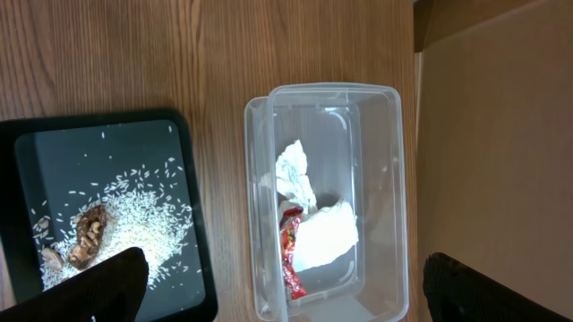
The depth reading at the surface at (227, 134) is 0.399 meters.
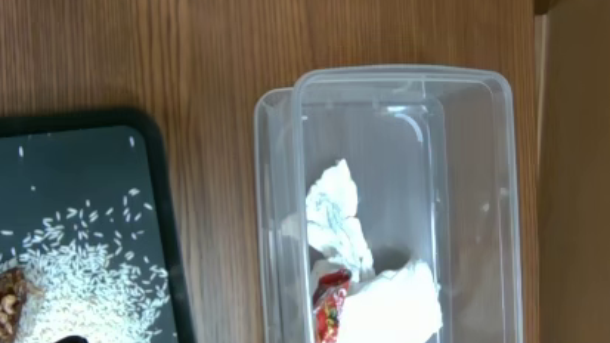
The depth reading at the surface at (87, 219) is 0.362 meters.
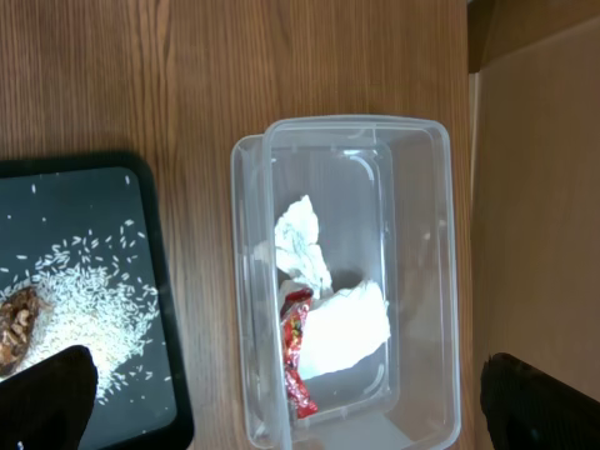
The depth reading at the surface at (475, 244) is 0.577 meters.
